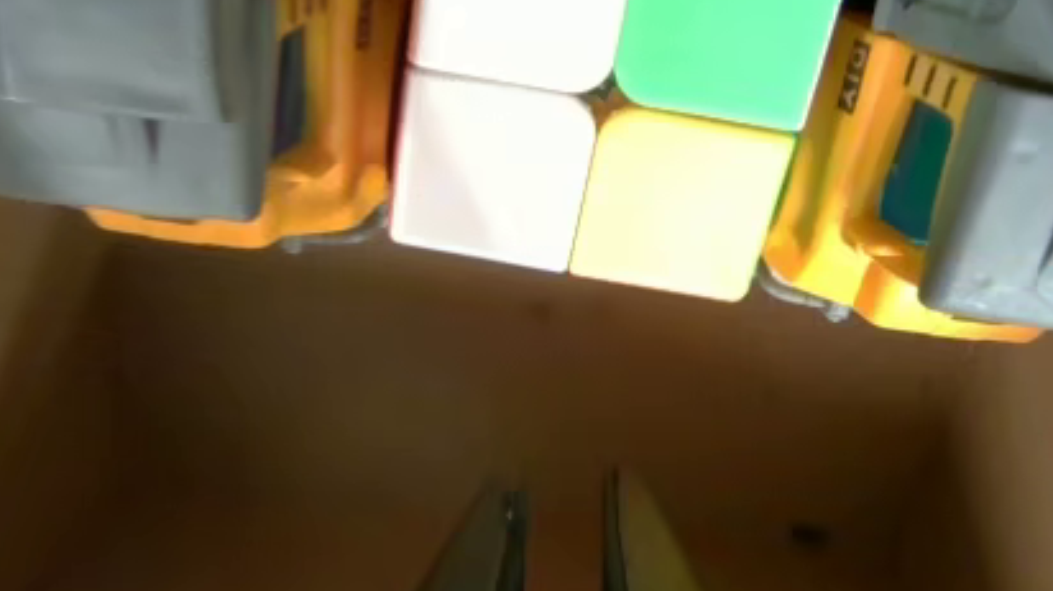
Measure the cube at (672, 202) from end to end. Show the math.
Real size ≈ 2.4 cm
Endpoints: (589, 188), (767, 219)
Apparent size = √((767 − 589)² + (219 − 188)²) = 181 px
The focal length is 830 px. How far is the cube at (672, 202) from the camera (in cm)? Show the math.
Depth = focal length × real size ÷ apparent size = 830 × 2.4 ÷ 181 = 11.0 cm
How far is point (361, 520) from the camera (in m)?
0.188
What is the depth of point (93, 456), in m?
0.171
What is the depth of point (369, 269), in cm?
16.9
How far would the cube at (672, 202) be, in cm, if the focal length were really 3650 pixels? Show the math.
Depth = focal length × real size ÷ apparent size = 3650 × 2.4 ÷ 181 = 48.4 cm
